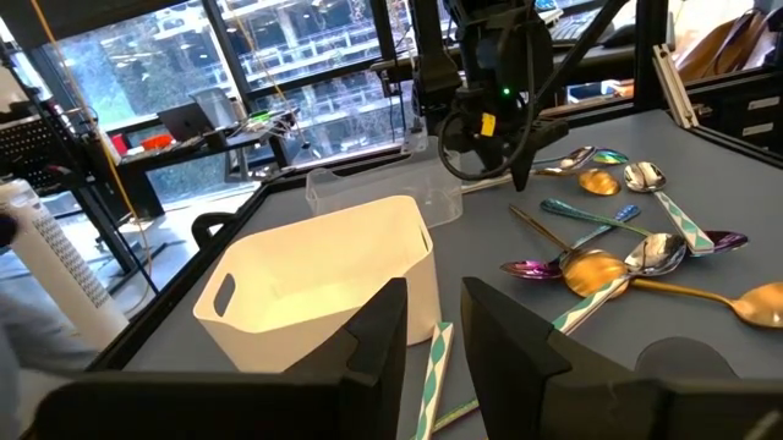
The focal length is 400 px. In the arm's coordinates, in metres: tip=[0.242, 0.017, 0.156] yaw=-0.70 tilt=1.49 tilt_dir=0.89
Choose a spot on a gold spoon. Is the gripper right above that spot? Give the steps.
Gold spoon: at (756, 307)
Spot straight below the gripper: below the picture
Gap right in the picture ≈ 0.210 m
Gap up in the picture ≈ 0.130 m
Picture right, in the arm's axes = (cos(yaw), sin(yaw)) = (cos(-0.70), sin(-0.70)) = (0.765, -0.644)
Picture up, in the arm's axes = (-sin(yaw), cos(yaw)) = (0.644, 0.765)
Move = gap right × picture right + gap up × picture up = 0.210 × (0.765, -0.644) + 0.130 × (0.644, 0.765) = (0.244, -0.036) m
Goal = tip + move = (0.242, 0.017) + (0.244, -0.036) = (0.486, -0.019) m
Distance to move = √(0.244² + (-0.036)²) = 0.247 m
Lined up (within 0.02 m)? 0.247 ≥ 0.02, so no
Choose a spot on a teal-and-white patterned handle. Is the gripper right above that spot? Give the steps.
Teal-and-white patterned handle: at (700, 243)
Spot straight below the gripper: below the picture
Gap right in the picture ≈ 0.217 m
Gap up in the picture ≈ 0.197 m
Picture right, in the arm's axes = (cos(yaw), sin(yaw)) = (cos(-0.70), sin(-0.70)) = (0.765, -0.644)
Picture up, in the arm's axes = (-sin(yaw), cos(yaw)) = (0.644, 0.765)
Move = gap right × picture right + gap up × picture up = 0.217 × (0.765, -0.644) + 0.197 × (0.644, 0.765) = (0.293, 0.011) m
Goal = tip + move = (0.242, 0.017) + (0.293, 0.011) = (0.535, 0.028) m
Distance to move = √(0.293² + 0.011²) = 0.293 m
Lined up (within 0.02 m)? 0.293 ≥ 0.02, so no
